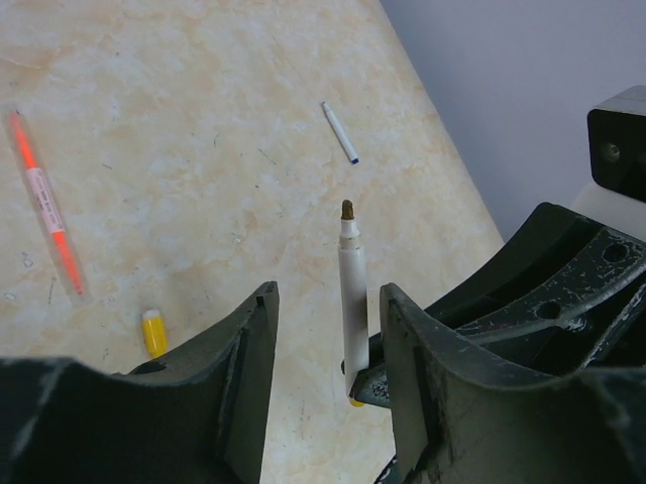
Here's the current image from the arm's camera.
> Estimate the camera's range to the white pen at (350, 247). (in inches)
5 inches
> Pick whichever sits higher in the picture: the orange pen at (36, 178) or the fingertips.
the orange pen at (36, 178)
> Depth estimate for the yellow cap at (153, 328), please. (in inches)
11 inches
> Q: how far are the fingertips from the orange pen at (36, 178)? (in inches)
10 inches
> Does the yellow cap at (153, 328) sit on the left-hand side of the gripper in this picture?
yes
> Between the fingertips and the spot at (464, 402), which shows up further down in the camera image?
the spot at (464, 402)
